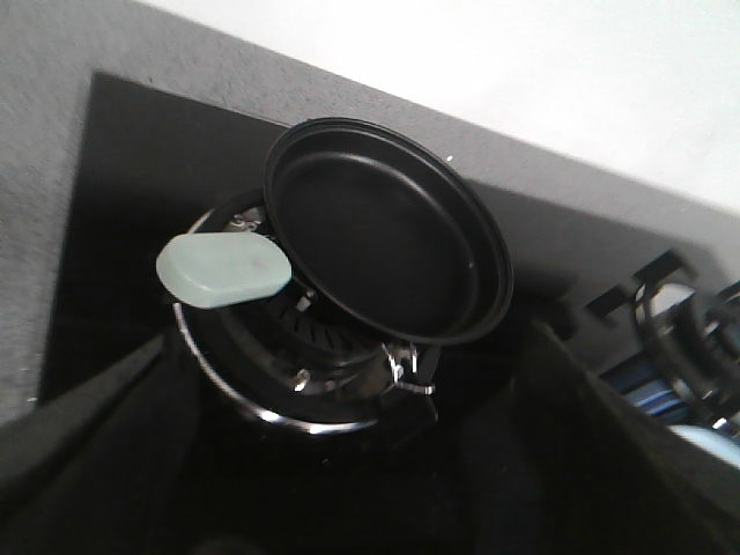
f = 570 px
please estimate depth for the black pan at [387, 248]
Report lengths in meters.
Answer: 0.358
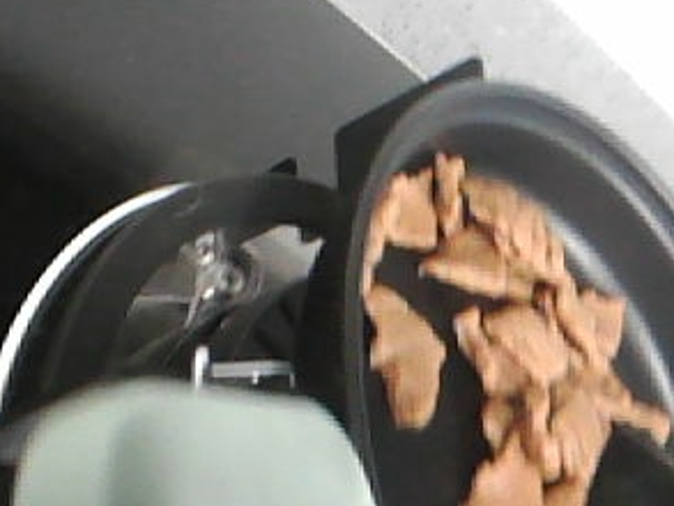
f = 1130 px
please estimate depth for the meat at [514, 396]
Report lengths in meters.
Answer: 0.244
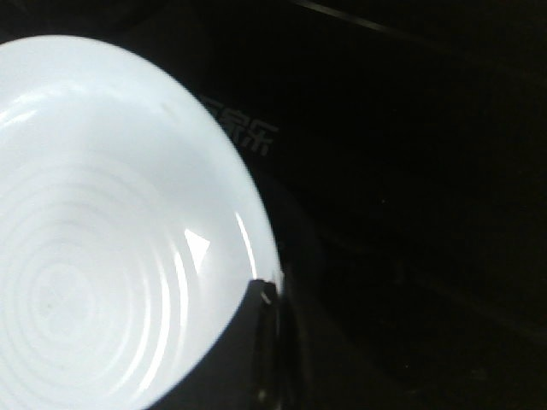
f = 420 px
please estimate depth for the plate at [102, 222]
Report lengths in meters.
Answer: 0.138
